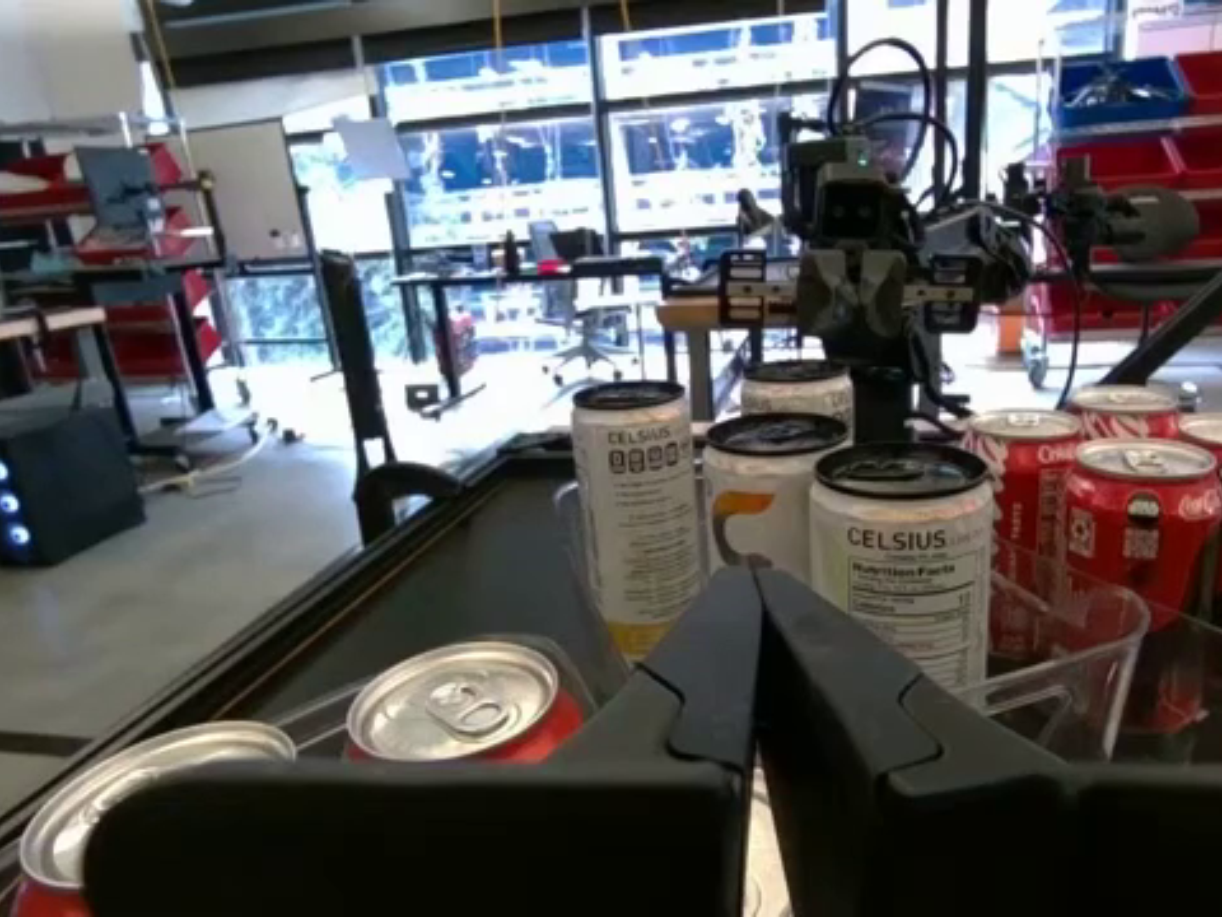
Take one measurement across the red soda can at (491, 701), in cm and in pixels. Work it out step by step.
Physical size ≈ 6.5 cm
Endpoints: (355, 700), (576, 703)
Size in the image = √((576 - 355)² + (703 - 700)²) = 221 px
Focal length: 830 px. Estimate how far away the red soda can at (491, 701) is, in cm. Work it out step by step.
Distance = focal length · physical size / size in the image = 830 · 6.5 / 221 = 24.4 cm
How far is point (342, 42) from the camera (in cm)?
412.4
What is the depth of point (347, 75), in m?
4.158
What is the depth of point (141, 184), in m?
3.439
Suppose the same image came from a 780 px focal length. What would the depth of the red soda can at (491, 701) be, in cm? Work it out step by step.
Distance = focal length · physical size / size in the image = 780 · 6.5 / 221 = 22.9 cm
